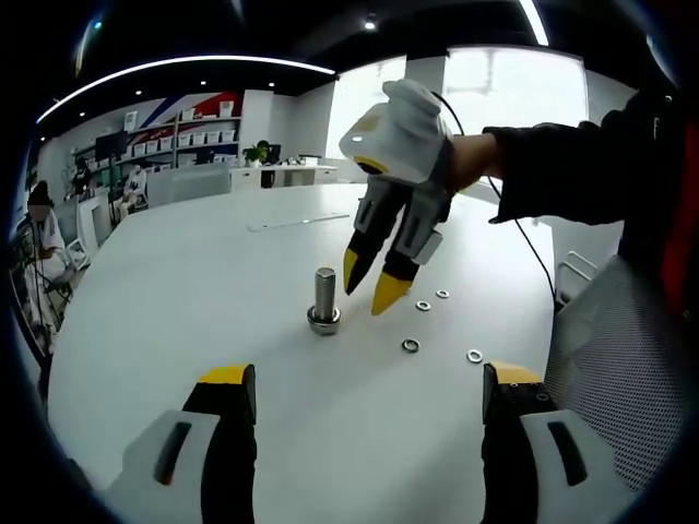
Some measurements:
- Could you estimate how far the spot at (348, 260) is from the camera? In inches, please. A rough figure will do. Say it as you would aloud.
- Nine inches.
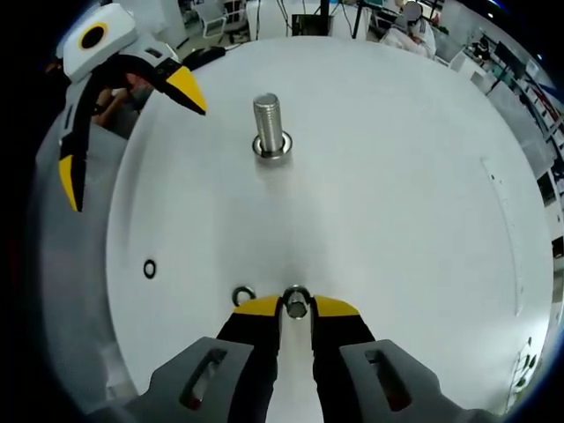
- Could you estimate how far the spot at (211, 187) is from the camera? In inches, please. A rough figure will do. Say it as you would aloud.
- Six inches.
